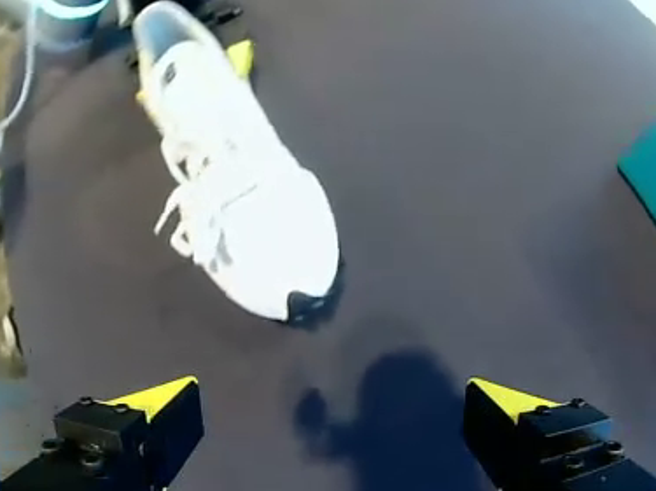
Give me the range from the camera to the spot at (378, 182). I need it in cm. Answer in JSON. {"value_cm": 29.9}
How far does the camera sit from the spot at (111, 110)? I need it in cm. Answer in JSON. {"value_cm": 37.7}
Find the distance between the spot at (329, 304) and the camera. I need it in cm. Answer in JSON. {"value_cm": 27.7}
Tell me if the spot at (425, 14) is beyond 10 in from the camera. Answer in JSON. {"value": true}
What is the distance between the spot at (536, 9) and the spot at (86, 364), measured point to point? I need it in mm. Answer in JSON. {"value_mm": 647}
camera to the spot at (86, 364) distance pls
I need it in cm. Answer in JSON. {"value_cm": 29.3}
